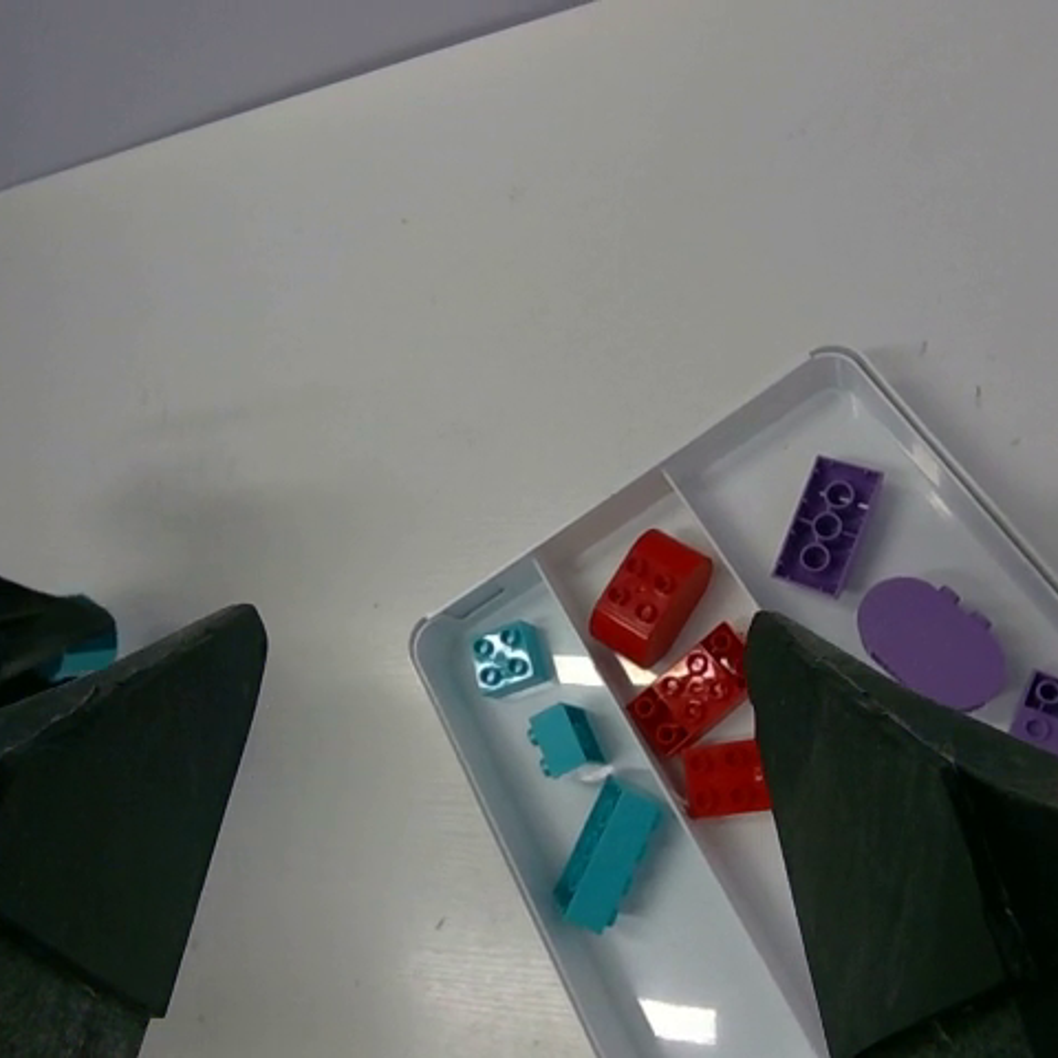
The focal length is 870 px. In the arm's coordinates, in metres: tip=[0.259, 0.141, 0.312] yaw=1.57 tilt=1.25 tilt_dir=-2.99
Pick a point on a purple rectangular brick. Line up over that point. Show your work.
Purple rectangular brick: at (825, 534)
Where the gripper would land: (788, 758)
Gap right in the picture ≈ 0.028 m
Gap up in the picture ≈ 0.102 m
Picture right, in the arm's axes = (cos(yaw), sin(yaw)) = (cos(1.57), sin(1.57)) = (0.001, 1.000)
Picture up, in the arm's axes = (-sin(yaw), cos(yaw)) = (-1.000, 0.001)
Move = gap right × picture right + gap up × picture up = 0.028 × (0.001, 1.000) + 0.102 × (-1.000, 0.001) = (-0.102, 0.028) m
Goal = tip + move = (0.259, 0.141) + (-0.102, 0.028) = (0.157, 0.169) m
Length of the move = √((-0.102)² + 0.028²) = 0.106 m
Lined up to begin with (within 0.02 m)? 0.106 ≥ 0.02, so no
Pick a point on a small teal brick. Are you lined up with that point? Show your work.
Small teal brick: at (510, 655)
Where the gripper would land: (788, 758)
Gap right in the picture ≈ -0.130 m
Gap up in the picture ≈ 0.053 m
Picture right, in the arm's axes = (cos(yaw), sin(yaw)) = (cos(1.57), sin(1.57)) = (0.001, 1.000)
Picture up, in the arm's axes = (-sin(yaw), cos(yaw)) = (-1.000, 0.001)
Move = gap right × picture right + gap up × picture up = -0.130 × (0.001, 1.000) + 0.053 × (-1.000, 0.001) = (-0.053, -0.130) m
Goal = tip + move = (0.259, 0.141) + (-0.053, -0.130) = (0.206, 0.011) m
Length of the move = √((-0.053)² + (-0.130)²) = 0.140 m
Lined up (within 0.02 m)? 0.140 ≥ 0.02, so no
